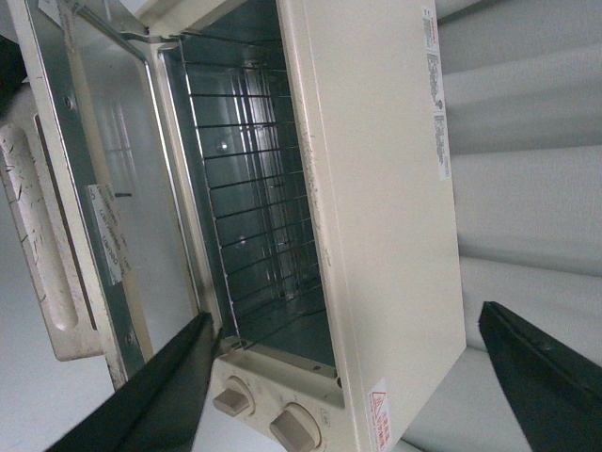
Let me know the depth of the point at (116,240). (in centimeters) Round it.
19 centimeters.
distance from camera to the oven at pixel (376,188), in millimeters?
258 millimeters.
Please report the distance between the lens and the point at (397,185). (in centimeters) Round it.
28 centimeters.
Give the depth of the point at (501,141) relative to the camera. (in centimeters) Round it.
34 centimeters.
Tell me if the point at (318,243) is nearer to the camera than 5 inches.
No.
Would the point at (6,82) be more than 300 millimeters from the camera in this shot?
No.
